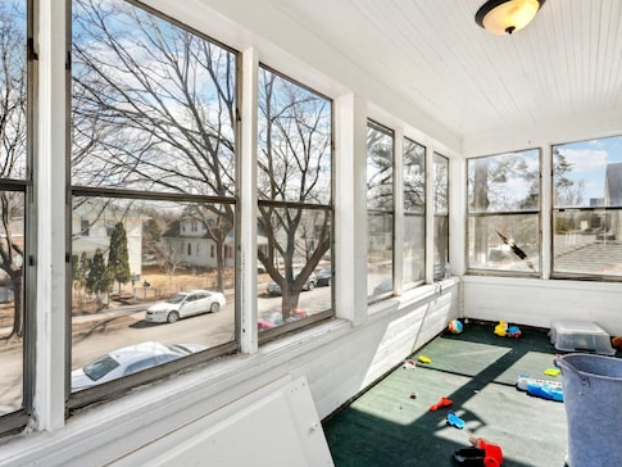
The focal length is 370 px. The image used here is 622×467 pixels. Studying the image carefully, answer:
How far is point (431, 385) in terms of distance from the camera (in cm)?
334

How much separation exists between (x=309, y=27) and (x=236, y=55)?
60cm

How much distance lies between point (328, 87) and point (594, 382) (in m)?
2.54

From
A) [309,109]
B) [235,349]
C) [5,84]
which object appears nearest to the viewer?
[5,84]

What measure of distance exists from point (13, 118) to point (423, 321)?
412 cm

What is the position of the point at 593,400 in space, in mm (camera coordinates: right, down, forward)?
(1553, 920, 2103)

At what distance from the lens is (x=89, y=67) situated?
155 centimetres

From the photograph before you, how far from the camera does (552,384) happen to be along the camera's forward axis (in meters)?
3.23

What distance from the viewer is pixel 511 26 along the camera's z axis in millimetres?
2332

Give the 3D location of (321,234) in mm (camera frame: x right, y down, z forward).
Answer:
(78, 2, 2946)

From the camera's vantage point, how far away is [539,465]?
2.27 m

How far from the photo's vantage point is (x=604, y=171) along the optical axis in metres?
4.70

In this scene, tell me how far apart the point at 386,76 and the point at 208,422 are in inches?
119

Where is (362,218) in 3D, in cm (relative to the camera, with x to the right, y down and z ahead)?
(43, -13, 309)

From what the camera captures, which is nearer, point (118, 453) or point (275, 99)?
point (118, 453)

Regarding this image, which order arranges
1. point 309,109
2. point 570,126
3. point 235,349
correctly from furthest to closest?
point 570,126, point 309,109, point 235,349

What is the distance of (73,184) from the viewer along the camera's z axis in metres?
1.50

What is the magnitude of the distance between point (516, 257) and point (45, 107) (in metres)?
5.66

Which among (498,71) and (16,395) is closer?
(16,395)

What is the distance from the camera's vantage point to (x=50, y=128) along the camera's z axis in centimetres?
134

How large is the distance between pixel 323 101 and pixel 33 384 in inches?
101

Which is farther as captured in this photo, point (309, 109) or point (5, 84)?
point (309, 109)

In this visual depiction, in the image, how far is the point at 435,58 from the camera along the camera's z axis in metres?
3.00
